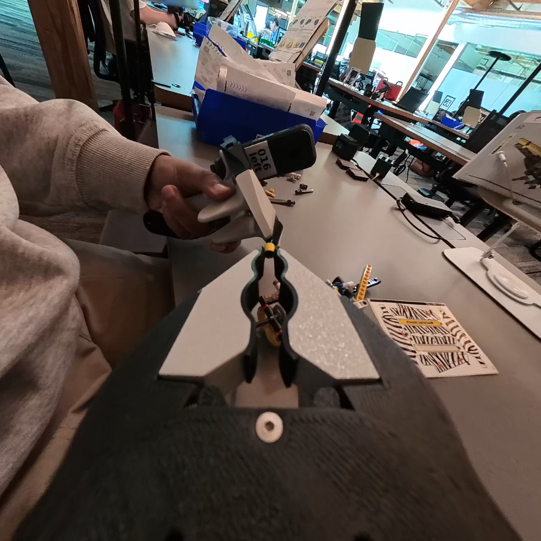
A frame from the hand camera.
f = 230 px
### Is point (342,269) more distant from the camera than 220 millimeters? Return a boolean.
True

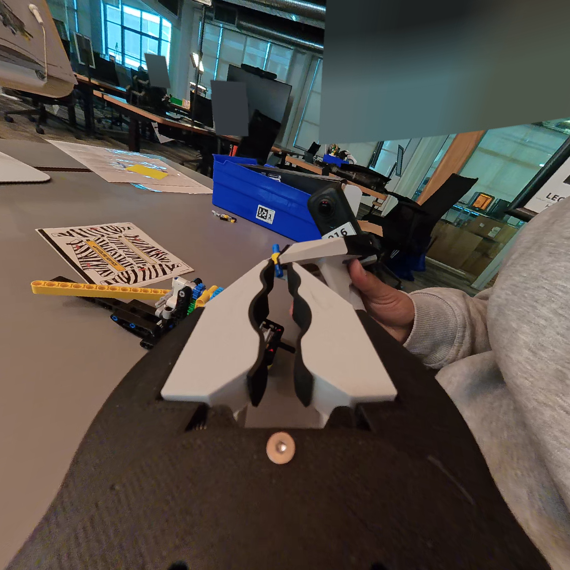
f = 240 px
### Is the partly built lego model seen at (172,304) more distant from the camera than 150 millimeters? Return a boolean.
True

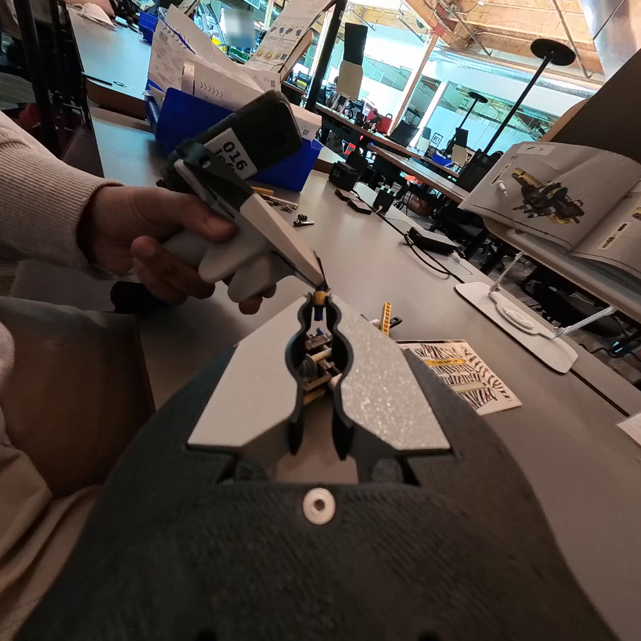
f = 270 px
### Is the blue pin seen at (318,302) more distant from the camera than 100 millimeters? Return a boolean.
True

